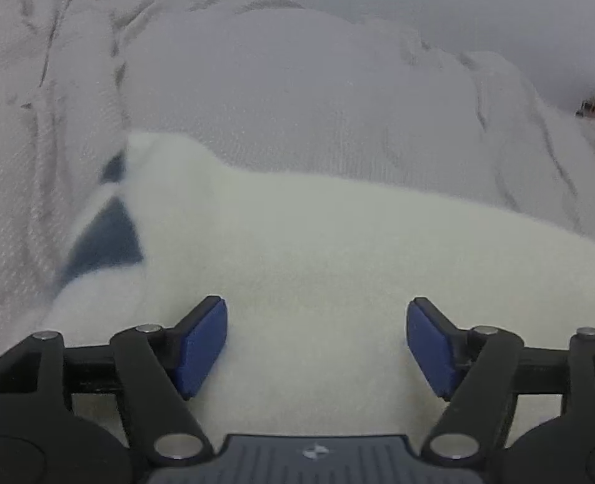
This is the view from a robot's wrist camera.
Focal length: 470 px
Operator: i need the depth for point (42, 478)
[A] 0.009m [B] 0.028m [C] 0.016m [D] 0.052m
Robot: D
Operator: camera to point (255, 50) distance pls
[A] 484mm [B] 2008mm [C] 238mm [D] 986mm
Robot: A
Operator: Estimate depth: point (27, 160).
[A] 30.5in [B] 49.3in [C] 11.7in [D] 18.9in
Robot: C
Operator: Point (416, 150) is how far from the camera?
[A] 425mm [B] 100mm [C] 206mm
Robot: A
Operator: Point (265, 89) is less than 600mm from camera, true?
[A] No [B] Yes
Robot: B
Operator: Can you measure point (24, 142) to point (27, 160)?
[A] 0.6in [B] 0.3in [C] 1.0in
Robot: C
